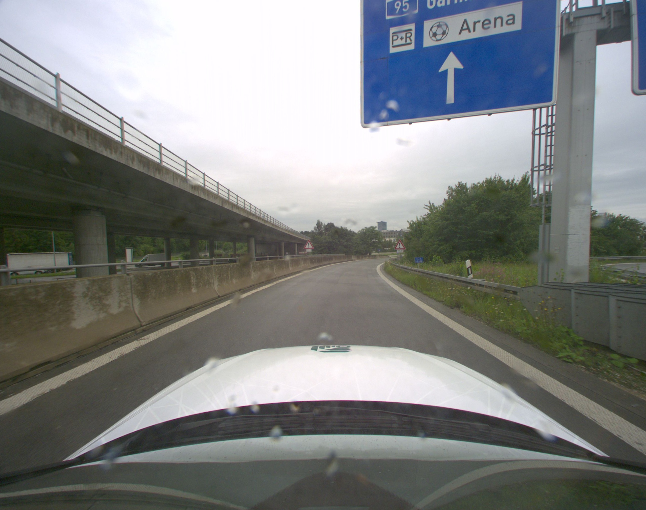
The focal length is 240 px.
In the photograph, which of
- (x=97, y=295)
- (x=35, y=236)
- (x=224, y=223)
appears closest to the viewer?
(x=97, y=295)

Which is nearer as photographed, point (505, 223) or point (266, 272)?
point (266, 272)

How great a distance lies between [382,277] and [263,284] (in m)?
7.59

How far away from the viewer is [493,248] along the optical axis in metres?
20.1

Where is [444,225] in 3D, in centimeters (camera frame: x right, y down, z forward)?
(1031, -244, 2120)

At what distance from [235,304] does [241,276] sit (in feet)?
9.58

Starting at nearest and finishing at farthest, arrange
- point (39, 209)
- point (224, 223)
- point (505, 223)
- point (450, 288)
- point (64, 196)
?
point (450, 288) → point (64, 196) → point (39, 209) → point (505, 223) → point (224, 223)

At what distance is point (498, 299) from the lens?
20.3 feet

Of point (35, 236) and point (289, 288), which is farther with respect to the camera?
point (35, 236)

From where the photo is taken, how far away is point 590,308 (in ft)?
12.7

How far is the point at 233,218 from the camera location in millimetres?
27808

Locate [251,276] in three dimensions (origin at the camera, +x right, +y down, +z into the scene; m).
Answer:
(-3.32, 0.98, 10.49)

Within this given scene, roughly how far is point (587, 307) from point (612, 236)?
4824cm

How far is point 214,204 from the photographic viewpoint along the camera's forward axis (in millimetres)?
17979

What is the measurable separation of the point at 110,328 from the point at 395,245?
2371 centimetres

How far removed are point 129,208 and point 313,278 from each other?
37.7ft

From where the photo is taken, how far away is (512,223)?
734 inches

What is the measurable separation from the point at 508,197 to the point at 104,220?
89.9 ft

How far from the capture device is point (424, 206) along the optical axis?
100 feet

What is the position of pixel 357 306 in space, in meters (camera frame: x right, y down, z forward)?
(0.85, 1.47, 6.81)

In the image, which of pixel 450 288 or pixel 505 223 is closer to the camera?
pixel 450 288

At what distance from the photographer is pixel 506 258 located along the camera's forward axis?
18.5 m

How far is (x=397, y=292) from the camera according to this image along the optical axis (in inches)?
361
